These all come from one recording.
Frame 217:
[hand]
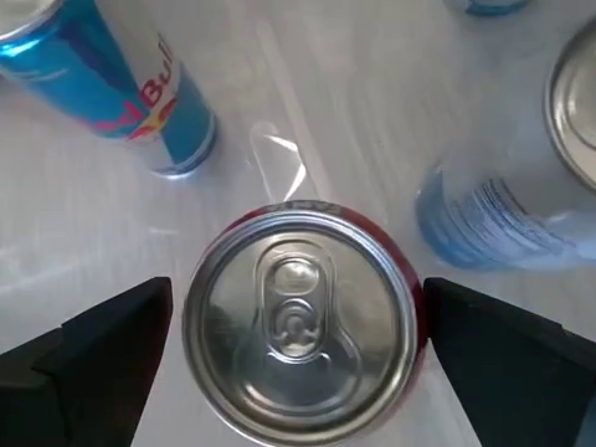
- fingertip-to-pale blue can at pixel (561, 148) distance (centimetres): 7.2
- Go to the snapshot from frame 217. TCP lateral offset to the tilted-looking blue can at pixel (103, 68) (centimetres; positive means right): -6.3
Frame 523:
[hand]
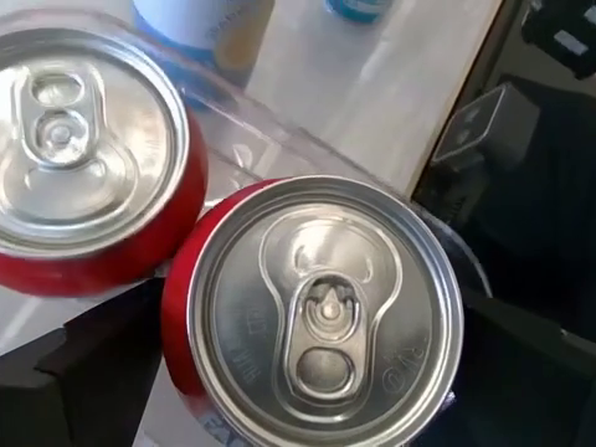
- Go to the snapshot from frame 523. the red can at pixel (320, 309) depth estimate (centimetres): 7.5
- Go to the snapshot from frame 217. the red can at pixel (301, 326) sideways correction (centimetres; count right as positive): -0.2
